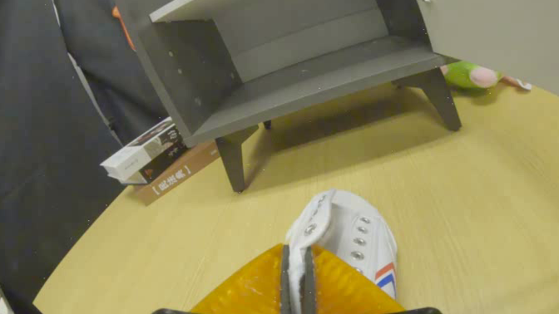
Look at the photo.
In camera coordinates, pixel (355, 70) has a depth of 30.8 cm.
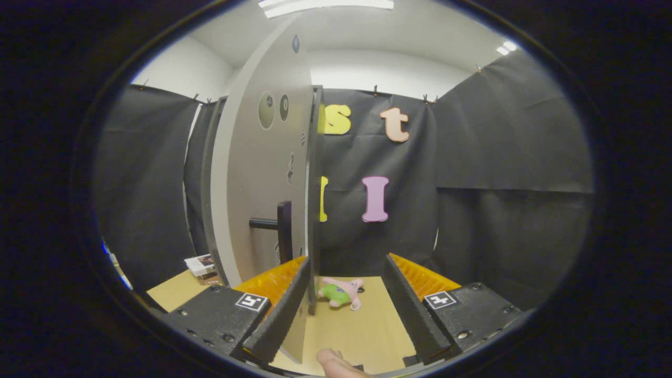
In camera coordinates, pixel (451, 129) has a depth of 71.4 cm.
